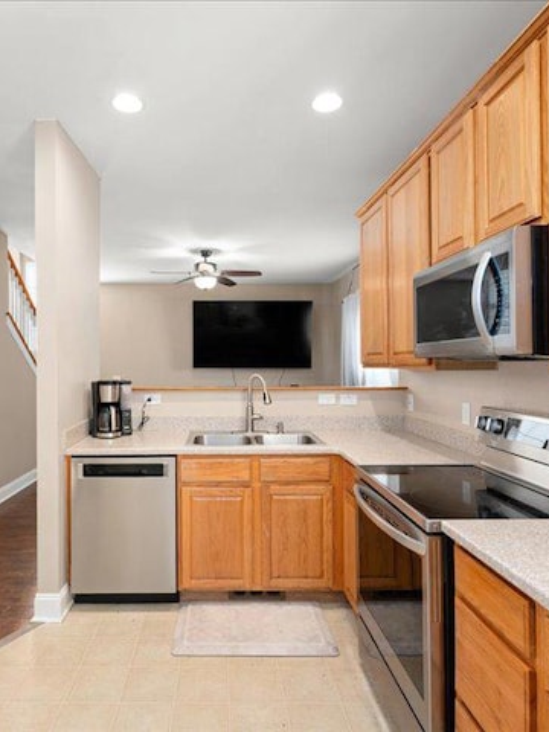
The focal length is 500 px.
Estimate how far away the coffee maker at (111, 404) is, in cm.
318.0
